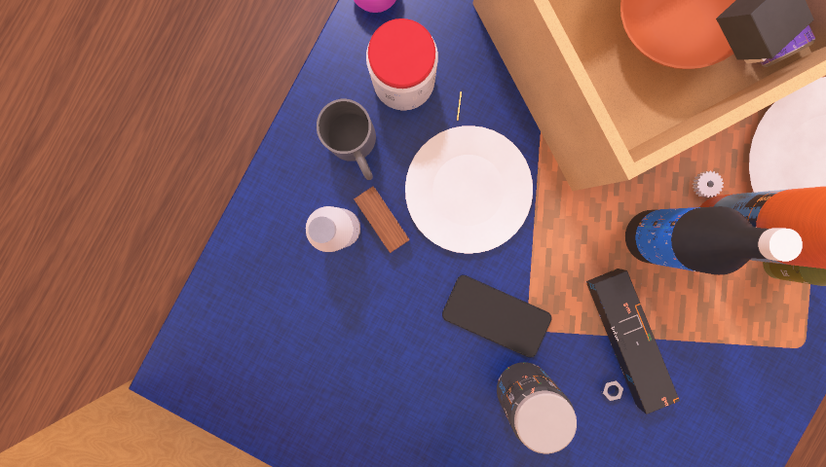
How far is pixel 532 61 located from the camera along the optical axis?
28.07 inches

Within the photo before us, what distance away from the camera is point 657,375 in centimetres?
80.0

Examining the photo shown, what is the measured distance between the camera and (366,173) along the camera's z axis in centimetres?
76.3

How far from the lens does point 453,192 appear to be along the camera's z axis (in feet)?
2.725

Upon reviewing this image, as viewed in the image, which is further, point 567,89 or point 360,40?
point 360,40

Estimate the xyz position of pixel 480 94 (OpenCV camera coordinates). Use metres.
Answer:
(0.096, -0.196, 0.832)

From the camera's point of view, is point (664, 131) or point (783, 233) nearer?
point (783, 233)

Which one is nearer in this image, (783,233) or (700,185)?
(783,233)

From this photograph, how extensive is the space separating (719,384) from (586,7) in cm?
56.8

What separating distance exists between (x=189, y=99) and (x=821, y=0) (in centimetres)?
145.2

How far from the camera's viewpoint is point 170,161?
5.395ft

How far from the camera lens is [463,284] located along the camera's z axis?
0.828m

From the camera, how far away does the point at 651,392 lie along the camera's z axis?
2.626ft

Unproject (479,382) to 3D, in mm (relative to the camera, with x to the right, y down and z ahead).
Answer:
(95, 214, 840)

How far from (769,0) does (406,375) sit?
0.636 m

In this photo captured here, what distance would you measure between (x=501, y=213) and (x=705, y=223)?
0.274 meters

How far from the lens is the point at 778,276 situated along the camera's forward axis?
811 millimetres
